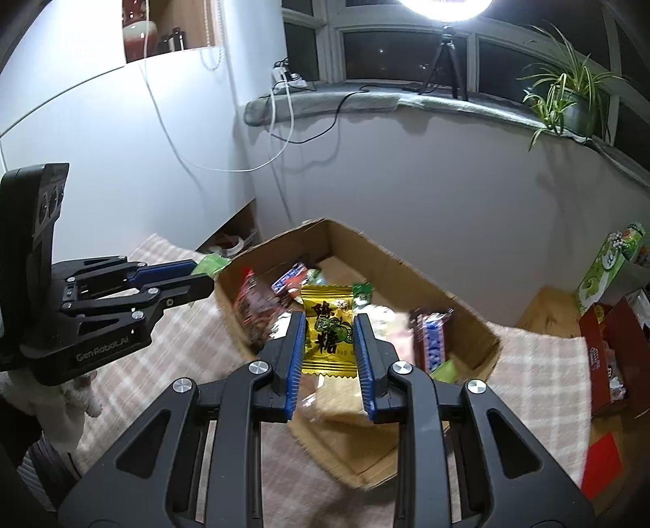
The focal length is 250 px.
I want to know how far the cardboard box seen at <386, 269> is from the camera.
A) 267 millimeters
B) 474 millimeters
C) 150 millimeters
A
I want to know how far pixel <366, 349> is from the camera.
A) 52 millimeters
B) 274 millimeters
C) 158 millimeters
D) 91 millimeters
D
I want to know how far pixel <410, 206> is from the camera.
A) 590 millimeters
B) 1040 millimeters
A
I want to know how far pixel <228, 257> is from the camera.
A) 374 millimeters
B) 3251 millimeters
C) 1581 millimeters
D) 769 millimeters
D
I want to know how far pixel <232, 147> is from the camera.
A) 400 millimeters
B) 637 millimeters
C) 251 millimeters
B
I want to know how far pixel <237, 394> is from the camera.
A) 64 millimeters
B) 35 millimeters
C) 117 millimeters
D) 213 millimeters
A
